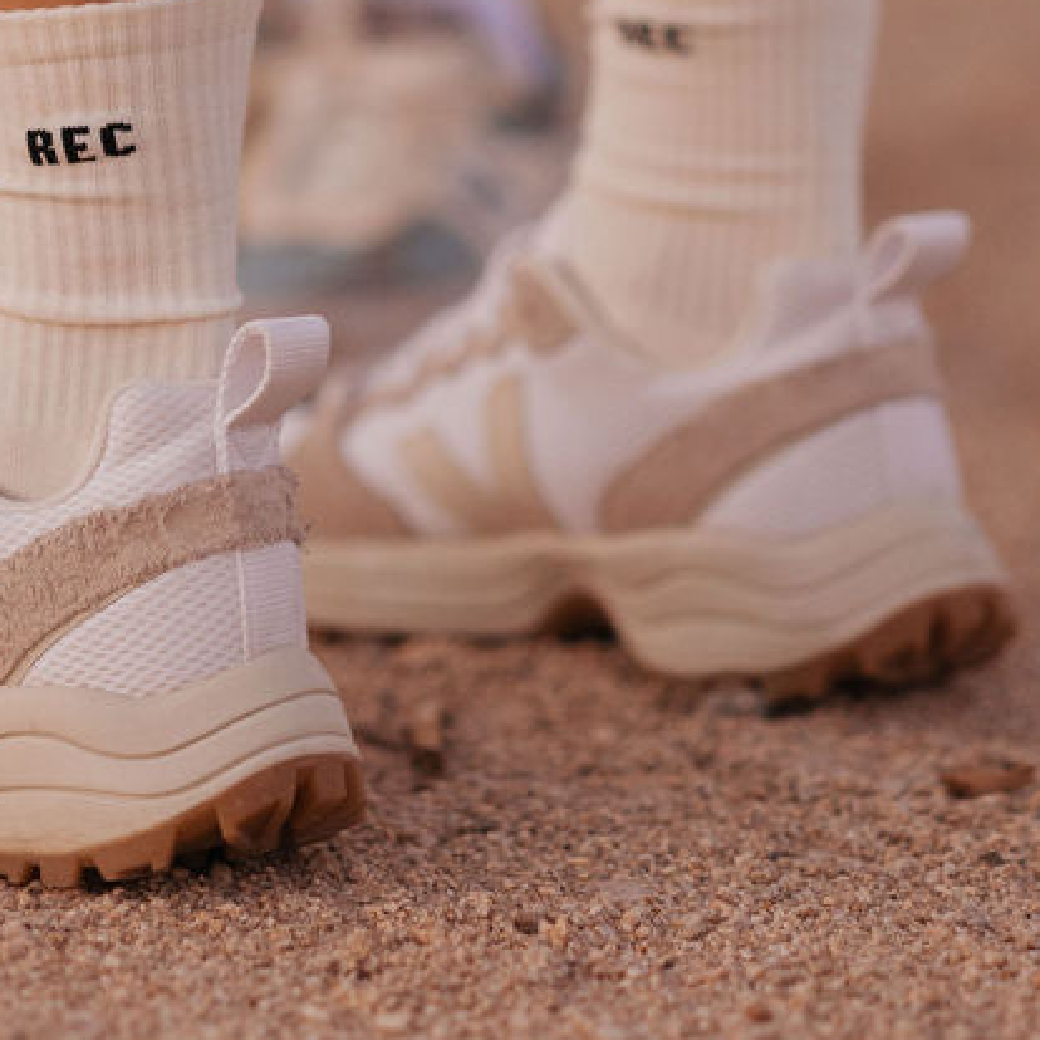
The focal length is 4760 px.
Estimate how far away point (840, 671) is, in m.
1.371
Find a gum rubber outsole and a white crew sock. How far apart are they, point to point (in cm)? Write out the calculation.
Gum rubber outsole: at (79, 865), depth ≈ 117.7 cm
White crew sock: at (84, 214), depth ≈ 119.9 cm
Difference across the image ≈ 16.0 cm
Depth difference = 119.9 - 117.7 = 2.2 cm
Total distance = sqrt(difference across the image^2 + depth difference^2) = sqrt(16.0^2 + 2.2^2) = 16.2 cm
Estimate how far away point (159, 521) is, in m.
1.181
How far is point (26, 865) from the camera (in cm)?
118.3
